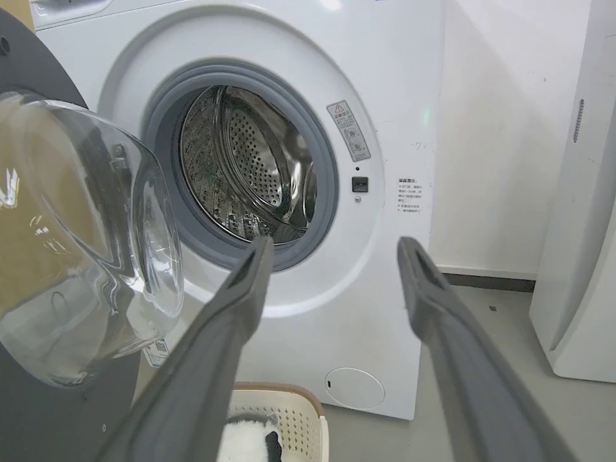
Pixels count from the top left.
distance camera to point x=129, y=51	19 in.
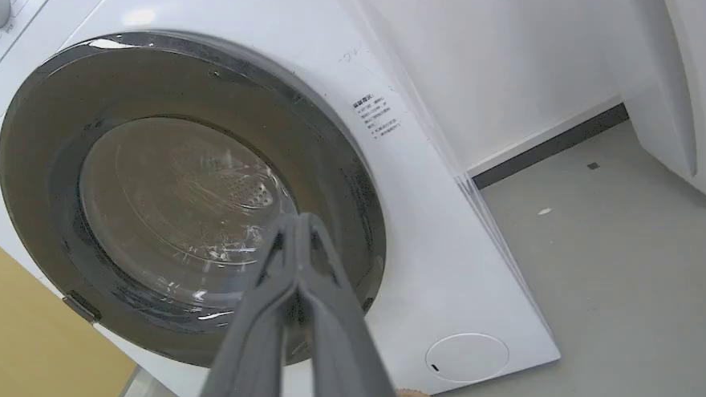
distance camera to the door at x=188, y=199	21 in.
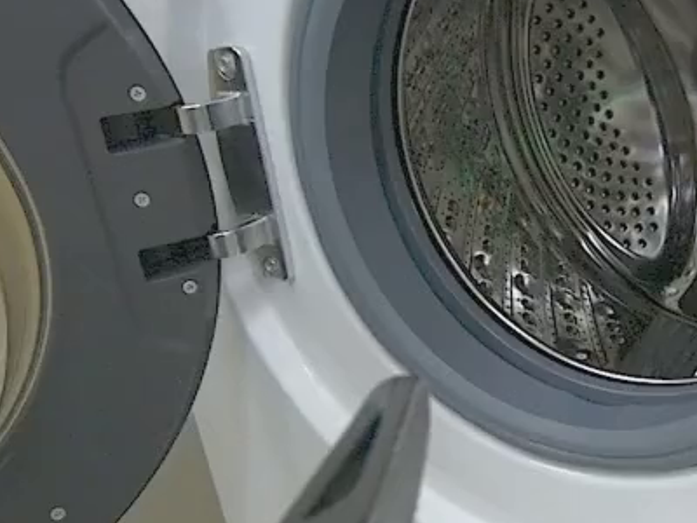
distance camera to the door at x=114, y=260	21 in.
